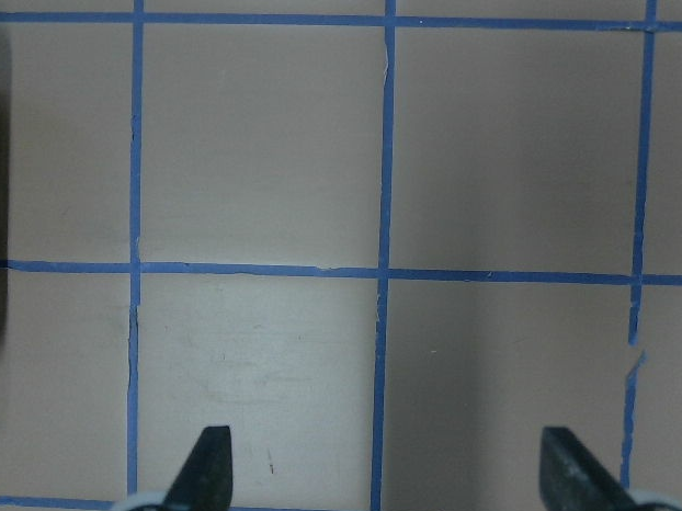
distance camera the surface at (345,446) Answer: 494 mm from the camera.
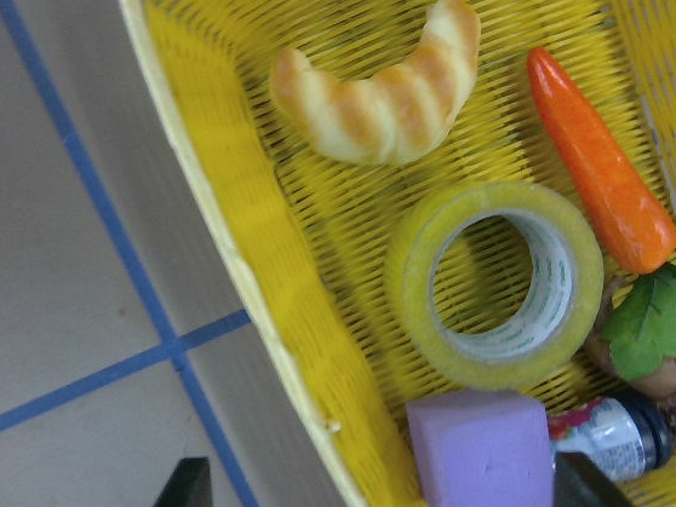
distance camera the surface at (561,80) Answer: 315 mm from the camera.
